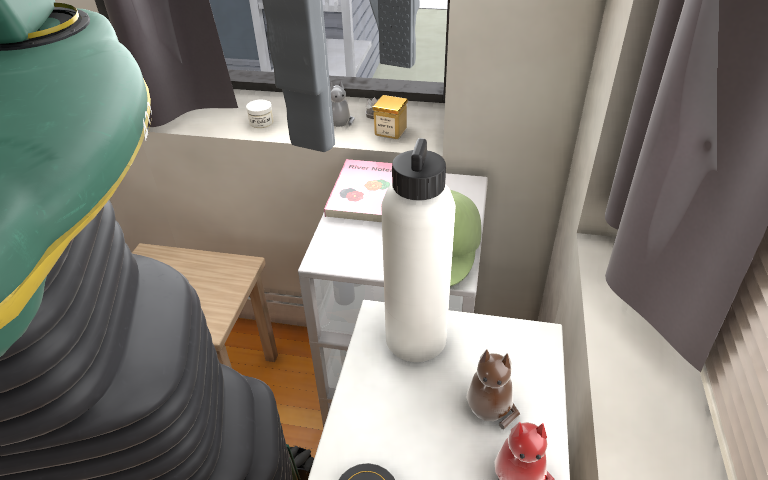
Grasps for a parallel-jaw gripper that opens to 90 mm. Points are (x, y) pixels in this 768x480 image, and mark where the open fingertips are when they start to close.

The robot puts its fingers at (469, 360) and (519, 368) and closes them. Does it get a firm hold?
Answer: Yes

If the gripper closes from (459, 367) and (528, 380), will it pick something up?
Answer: Yes

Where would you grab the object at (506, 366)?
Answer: [[468, 368], [519, 378]]

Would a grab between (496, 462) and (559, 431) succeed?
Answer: Yes

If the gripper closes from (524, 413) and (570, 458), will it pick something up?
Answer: No

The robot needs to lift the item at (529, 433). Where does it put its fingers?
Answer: [[499, 436], [556, 455]]

